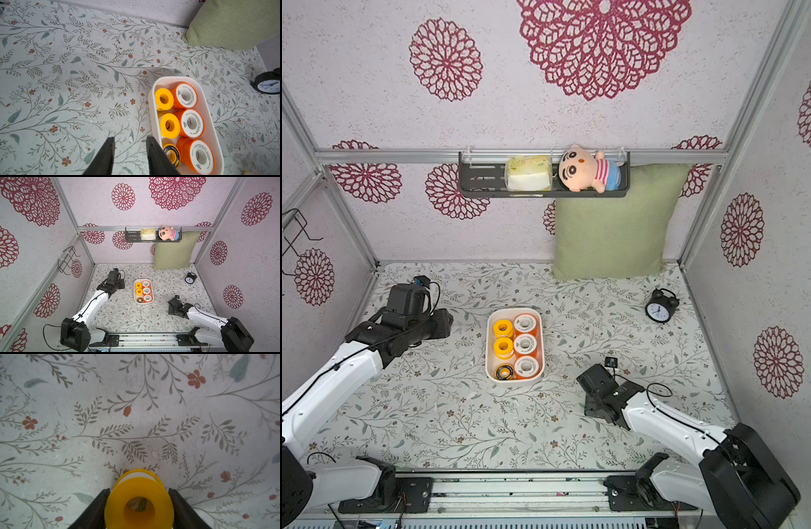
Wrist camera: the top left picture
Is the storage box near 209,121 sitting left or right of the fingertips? right
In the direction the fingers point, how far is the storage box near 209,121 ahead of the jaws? about 5.4 in
